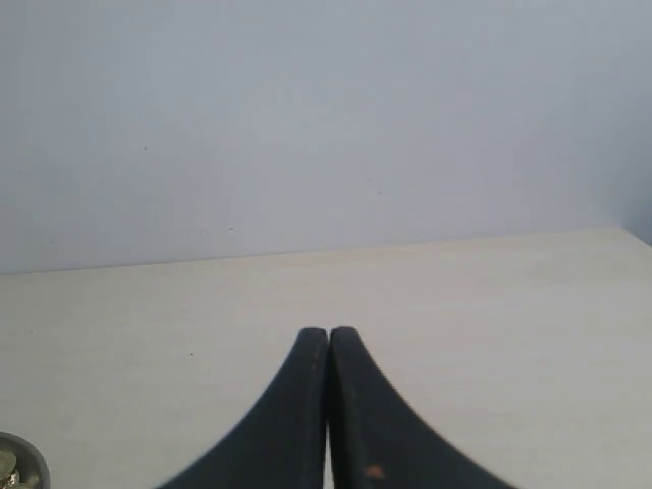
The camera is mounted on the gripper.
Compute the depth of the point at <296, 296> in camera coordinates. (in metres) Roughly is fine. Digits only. 0.58
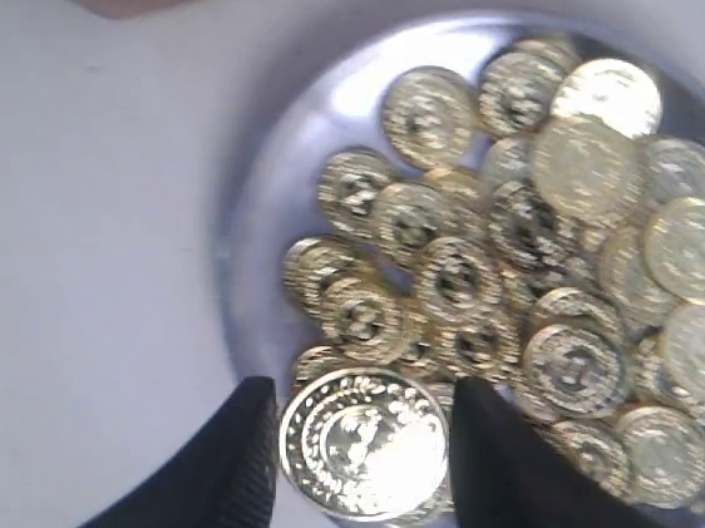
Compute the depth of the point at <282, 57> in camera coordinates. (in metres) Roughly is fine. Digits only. 0.23
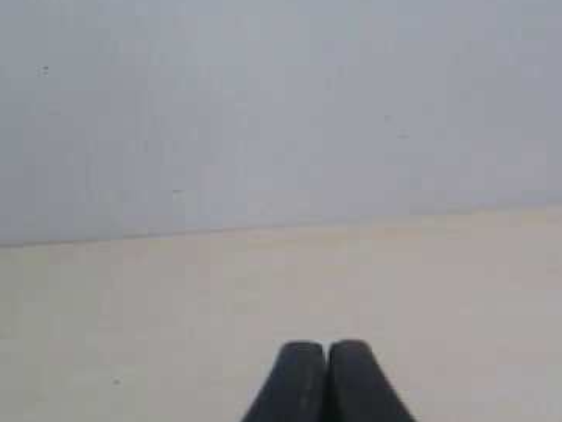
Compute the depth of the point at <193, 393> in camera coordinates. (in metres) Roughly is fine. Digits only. 0.49
